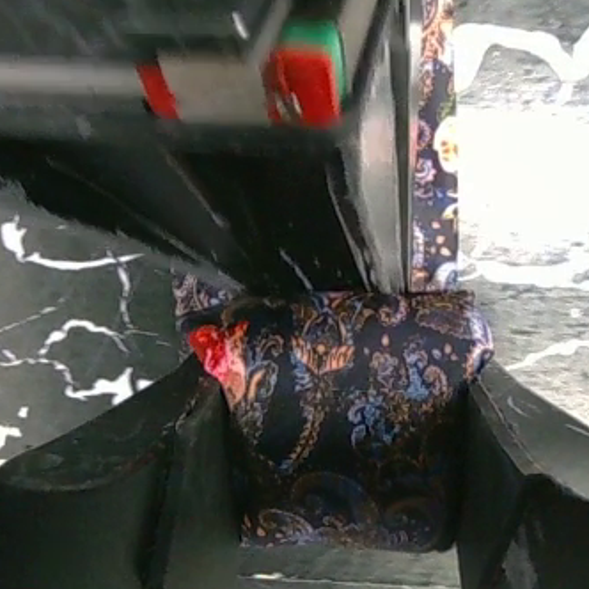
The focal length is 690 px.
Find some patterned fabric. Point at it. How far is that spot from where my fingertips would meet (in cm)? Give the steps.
Where the fingertips would meet: pixel (353, 343), depth ≈ 14.9 cm
Patterned fabric: pixel (343, 384), depth ≈ 10.6 cm
Forward = object depth − fingertip depth = 10.6 − 14.9 = -4.3 cm
Right of the fingertips ≈ -0.1 cm
Down from the fingertips ≈ 0.1 cm
Straight-line distance = √(forward² + right² + down²) = √((-4.3)² + (-0.1)² + 0.1²) = 4.3 cm
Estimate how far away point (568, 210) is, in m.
0.158
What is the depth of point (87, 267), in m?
0.160
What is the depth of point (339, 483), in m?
0.105
